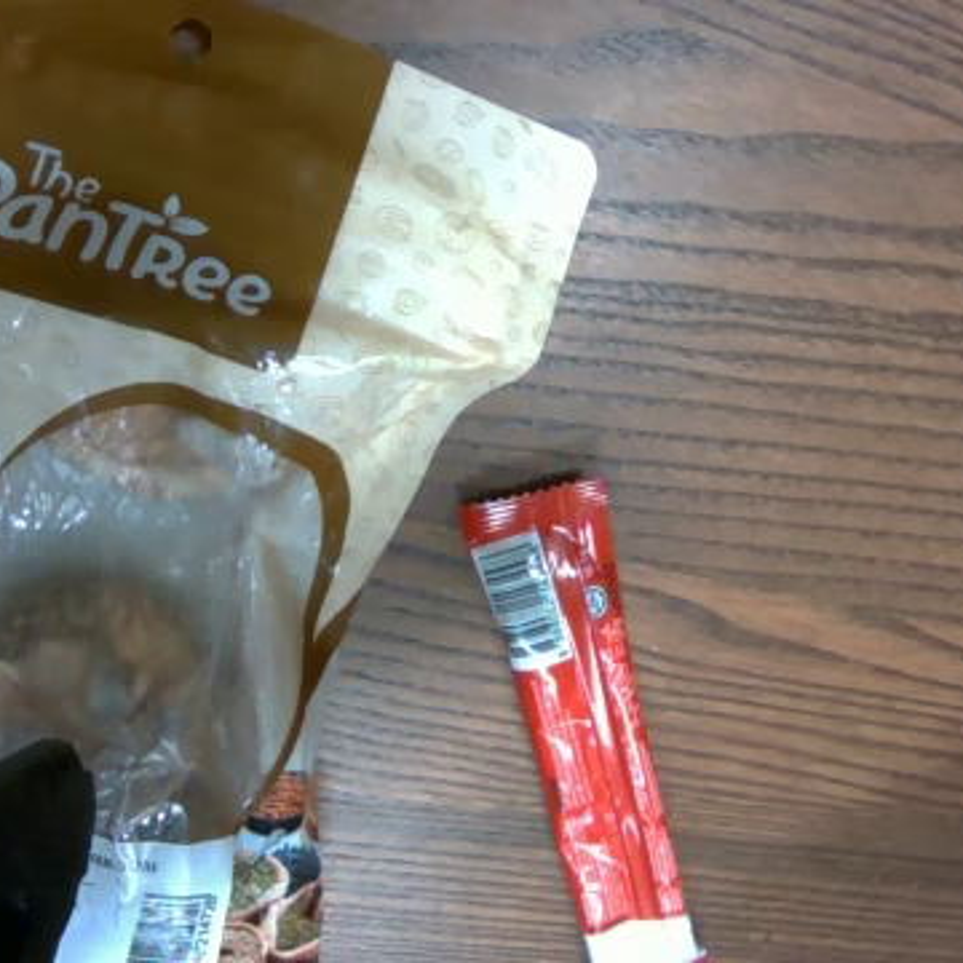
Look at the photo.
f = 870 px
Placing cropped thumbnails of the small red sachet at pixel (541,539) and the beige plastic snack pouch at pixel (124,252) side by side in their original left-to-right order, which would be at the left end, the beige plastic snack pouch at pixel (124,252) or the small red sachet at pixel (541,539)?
The beige plastic snack pouch
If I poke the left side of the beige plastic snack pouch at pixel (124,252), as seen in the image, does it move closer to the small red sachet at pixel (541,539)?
Yes
